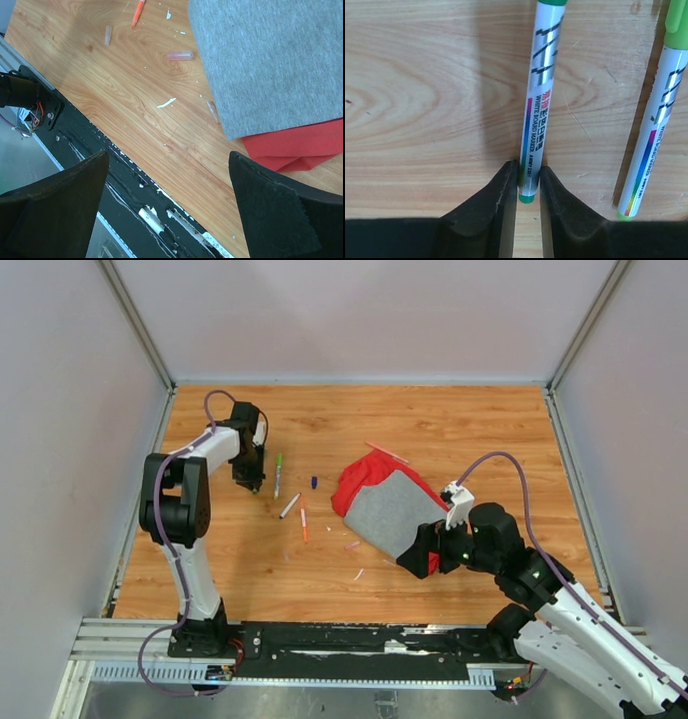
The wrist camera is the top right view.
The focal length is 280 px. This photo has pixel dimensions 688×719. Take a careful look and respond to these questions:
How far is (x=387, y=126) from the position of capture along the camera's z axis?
0.140 metres

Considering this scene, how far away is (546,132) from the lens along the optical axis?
137 millimetres

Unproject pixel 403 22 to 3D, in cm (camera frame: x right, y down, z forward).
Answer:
(-4.4, -4.1, 11.2)

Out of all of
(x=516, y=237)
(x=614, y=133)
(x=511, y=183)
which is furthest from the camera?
(x=516, y=237)

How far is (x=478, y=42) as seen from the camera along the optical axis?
0.376ft

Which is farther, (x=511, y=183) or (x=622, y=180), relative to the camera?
(x=622, y=180)

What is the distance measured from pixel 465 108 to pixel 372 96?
1.66 inches

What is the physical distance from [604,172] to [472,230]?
10.2cm

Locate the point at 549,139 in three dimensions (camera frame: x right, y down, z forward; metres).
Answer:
(0.016, 0.005, 0.139)

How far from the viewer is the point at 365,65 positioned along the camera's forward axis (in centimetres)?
12.3

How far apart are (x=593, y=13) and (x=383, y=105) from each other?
3.96 inches

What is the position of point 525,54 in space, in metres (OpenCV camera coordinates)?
(0.004, -0.030, 0.116)

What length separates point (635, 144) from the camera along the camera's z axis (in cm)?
13.8

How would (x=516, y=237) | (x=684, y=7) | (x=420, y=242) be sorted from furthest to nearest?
(x=516, y=237) → (x=684, y=7) → (x=420, y=242)

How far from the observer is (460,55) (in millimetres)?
118

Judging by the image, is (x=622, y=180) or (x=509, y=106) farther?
(x=622, y=180)

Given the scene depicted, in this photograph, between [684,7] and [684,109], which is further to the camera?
[684,109]

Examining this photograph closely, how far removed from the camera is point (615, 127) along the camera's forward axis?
133 mm

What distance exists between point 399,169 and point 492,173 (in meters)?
0.050

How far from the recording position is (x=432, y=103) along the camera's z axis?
0.132 m

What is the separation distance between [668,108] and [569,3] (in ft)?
0.193

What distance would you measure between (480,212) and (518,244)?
119 mm

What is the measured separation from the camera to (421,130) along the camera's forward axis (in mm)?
141
